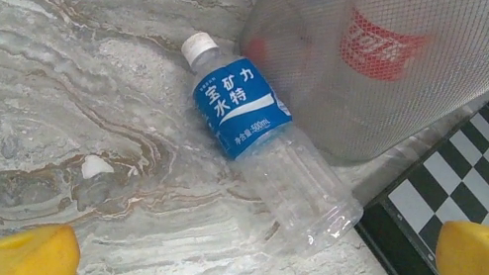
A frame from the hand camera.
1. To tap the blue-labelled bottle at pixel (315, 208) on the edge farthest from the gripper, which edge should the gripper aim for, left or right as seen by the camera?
right
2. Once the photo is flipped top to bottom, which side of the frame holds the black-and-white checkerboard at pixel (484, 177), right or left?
right
